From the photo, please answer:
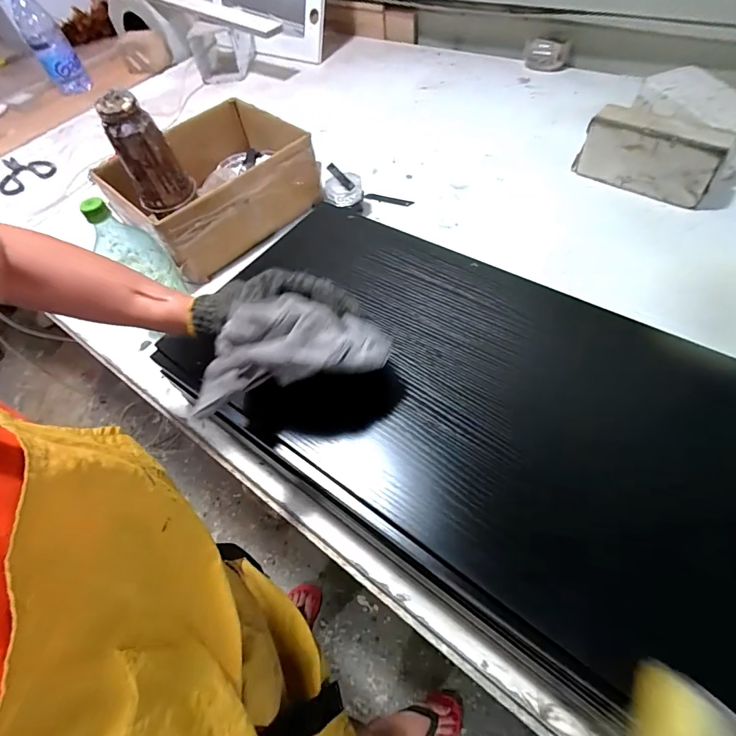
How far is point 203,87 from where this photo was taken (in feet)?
4.239

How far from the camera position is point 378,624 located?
44.89 inches

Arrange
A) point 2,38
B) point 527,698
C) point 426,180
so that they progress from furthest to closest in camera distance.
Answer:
1. point 2,38
2. point 426,180
3. point 527,698

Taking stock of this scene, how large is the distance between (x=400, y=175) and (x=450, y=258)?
418 millimetres

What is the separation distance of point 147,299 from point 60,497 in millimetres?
239

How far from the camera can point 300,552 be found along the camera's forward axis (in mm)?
1278

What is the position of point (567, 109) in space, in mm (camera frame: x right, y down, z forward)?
(437, -566, 910)

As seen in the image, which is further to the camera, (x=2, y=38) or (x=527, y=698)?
(x=2, y=38)

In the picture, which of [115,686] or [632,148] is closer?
[115,686]

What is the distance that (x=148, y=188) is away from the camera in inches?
26.33

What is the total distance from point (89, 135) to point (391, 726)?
1689 mm

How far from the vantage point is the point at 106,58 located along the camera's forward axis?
1530 millimetres

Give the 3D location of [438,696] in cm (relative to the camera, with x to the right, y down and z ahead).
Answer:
(17.4, 81.2, 102.9)

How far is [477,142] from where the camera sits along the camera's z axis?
0.883 metres

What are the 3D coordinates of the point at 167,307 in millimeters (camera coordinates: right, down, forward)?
(-193, -58, 400)

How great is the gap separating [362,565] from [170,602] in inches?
8.43

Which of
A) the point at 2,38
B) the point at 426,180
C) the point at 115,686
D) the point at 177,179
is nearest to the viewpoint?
the point at 115,686

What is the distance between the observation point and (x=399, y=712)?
98.5 centimetres

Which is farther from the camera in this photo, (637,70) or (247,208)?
(637,70)

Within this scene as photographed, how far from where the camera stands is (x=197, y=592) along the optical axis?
0.986 feet

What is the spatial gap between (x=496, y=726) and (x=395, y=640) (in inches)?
11.43

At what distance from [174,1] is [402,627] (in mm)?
1960

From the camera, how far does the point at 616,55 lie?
1017 mm
